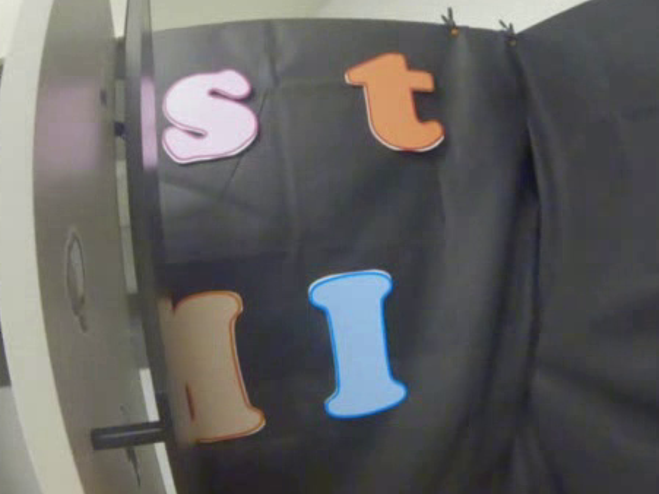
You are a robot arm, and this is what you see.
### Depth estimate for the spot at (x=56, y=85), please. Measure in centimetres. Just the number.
10.5

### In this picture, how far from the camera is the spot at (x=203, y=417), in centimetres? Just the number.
46.2

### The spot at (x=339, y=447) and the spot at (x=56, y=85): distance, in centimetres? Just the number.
50.0

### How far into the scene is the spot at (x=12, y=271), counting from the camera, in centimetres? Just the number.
8.0

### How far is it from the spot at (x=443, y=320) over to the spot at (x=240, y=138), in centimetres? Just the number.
34.6

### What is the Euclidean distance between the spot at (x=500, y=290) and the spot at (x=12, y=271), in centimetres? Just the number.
53.9

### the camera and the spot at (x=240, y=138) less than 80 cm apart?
Yes

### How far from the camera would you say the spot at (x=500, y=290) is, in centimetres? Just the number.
54.4

